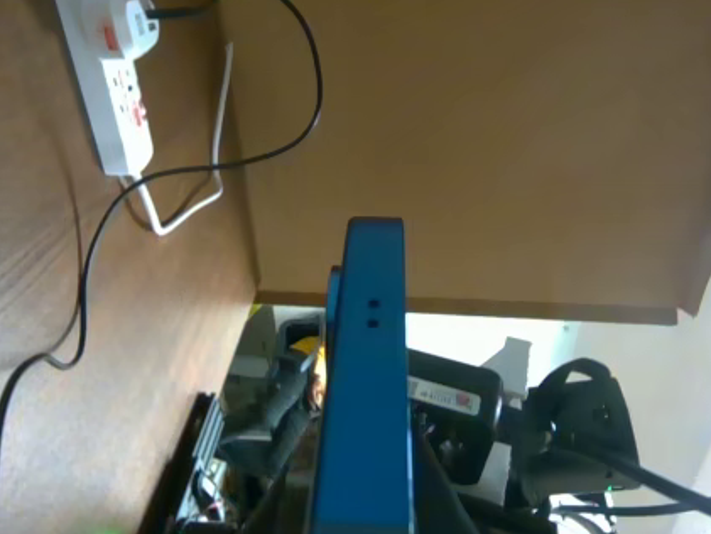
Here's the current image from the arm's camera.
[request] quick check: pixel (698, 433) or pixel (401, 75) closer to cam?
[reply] Going with pixel (401, 75).
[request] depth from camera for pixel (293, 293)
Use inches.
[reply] Somewhere near 41.2 inches.
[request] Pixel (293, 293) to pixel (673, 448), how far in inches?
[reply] Approximately 108.8 inches.
